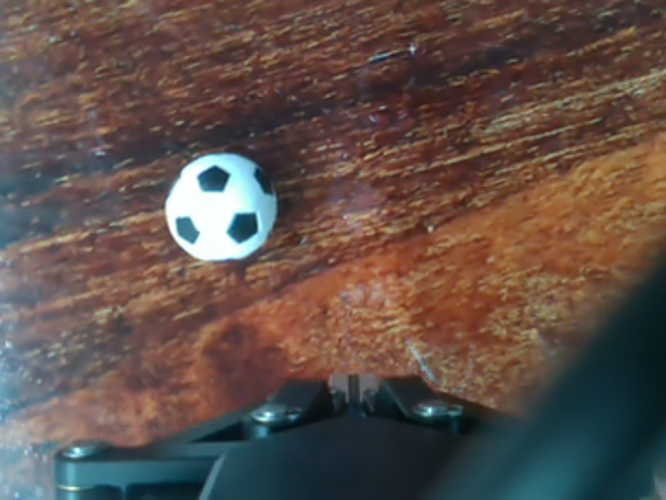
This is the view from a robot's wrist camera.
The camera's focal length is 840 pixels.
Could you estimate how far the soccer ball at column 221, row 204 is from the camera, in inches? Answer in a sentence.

In this image, the depth of the soccer ball at column 221, row 204 is roughly 10.4 in.

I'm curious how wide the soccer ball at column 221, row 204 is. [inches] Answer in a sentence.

Edge to edge, the soccer ball at column 221, row 204 spans 1.3 in.

